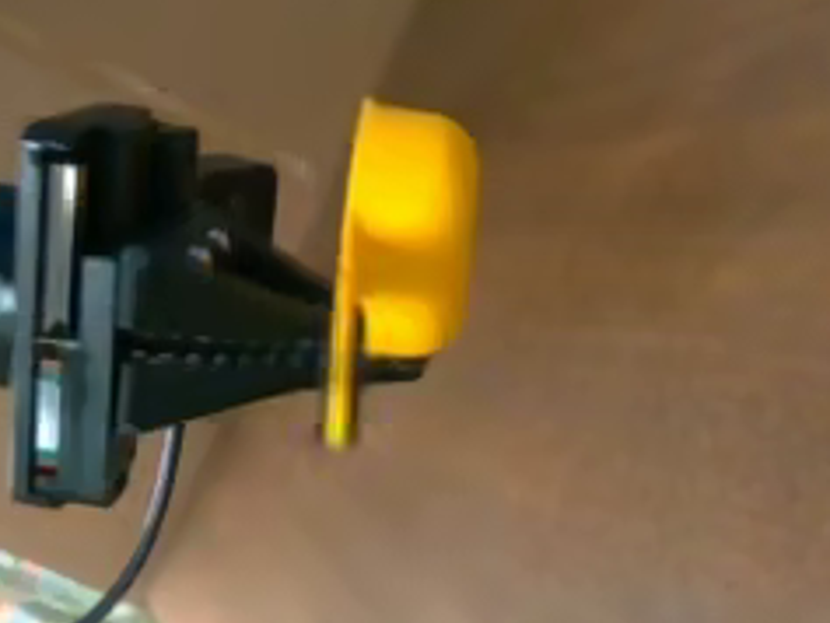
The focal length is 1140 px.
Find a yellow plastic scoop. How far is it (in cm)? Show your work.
Position in the image: (415, 169)
Edges: (339, 272), (464, 288)
Span in the image = √((464 - 339)² + (288 - 272)²) = 126 px
Actual span ≈ 3.0 cm
Depth = focal length · actual span / span in the image = 1140 · 3.0 / 126 = 27.1 cm
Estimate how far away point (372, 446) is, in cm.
62.2
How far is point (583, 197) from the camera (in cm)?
52.0
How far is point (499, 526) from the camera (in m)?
0.457
